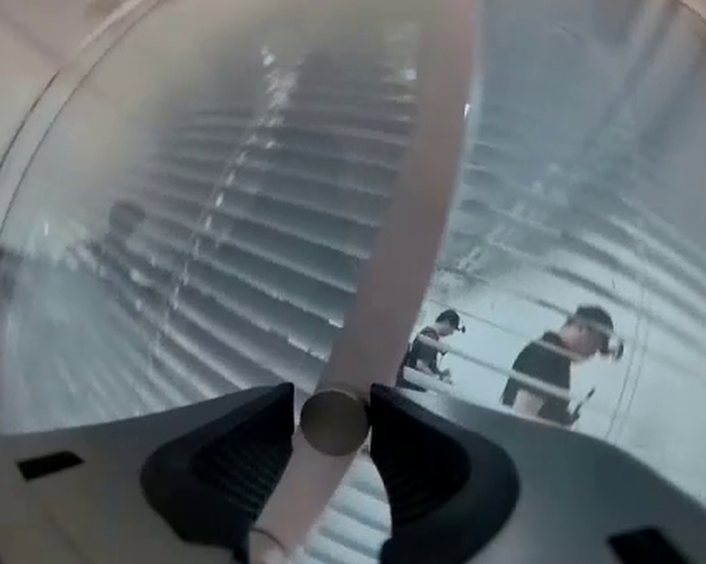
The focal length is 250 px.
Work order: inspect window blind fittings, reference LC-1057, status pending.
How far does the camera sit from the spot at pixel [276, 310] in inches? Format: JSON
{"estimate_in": 6.3}
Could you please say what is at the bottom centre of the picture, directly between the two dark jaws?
It is a round, greyish-brown piece that looks like a small knob, though I can't be sure exactly what it belongs to.
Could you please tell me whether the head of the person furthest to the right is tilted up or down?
That person's head is tilted down.
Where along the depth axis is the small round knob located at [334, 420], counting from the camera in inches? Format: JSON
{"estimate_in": 4.0}
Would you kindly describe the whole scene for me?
The view looks past the dark jaws of a gripper towards a pale, curved strip and rows of horizontal slat-like lines that look like blinds. People in dark tops can be seen on the right, and a fainter dark figure appears on the left. The picture is hazy and distorted, as if seen through or reflected in a shiny surface.
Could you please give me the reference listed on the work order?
The reference listed on the work order is LC-1057.
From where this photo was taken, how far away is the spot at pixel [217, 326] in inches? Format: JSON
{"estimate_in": 6.5}
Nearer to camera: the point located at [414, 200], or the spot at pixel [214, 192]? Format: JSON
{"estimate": "point located at [414, 200]"}
